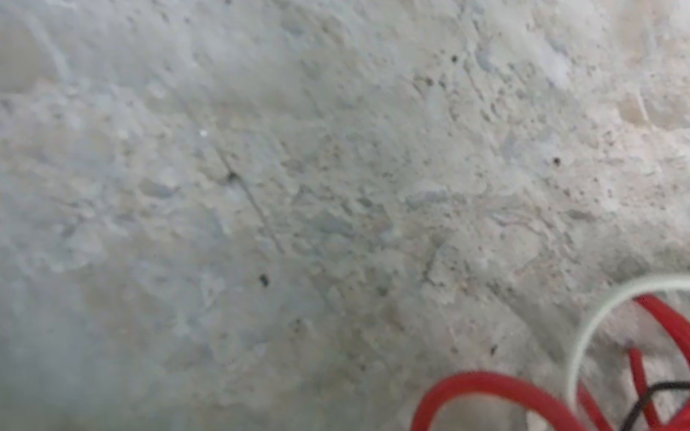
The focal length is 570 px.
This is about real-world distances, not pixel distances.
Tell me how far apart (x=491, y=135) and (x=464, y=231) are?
18 mm

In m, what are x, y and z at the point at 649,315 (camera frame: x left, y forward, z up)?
(-0.067, 0.115, -0.021)

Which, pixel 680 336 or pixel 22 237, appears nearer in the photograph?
pixel 22 237

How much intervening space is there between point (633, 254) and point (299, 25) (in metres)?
0.079

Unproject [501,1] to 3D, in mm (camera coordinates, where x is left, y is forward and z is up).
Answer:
(-30, 106, 38)

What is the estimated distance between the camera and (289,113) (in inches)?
3.78

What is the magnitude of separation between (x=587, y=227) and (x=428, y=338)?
1.58 inches

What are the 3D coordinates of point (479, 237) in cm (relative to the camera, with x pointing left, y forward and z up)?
(-2.5, 10.4, -0.4)

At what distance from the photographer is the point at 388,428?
100 mm

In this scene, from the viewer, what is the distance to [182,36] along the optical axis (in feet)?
0.303

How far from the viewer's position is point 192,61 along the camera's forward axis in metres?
0.093

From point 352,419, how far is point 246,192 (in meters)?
0.038

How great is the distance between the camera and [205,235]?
3.66 inches

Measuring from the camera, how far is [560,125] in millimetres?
109

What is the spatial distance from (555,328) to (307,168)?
5.6 cm

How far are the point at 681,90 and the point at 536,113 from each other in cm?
4.1

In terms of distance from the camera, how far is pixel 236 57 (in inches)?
3.70

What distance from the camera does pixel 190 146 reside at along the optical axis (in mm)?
93

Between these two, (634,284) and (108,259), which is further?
(634,284)

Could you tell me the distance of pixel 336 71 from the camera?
9.8 centimetres
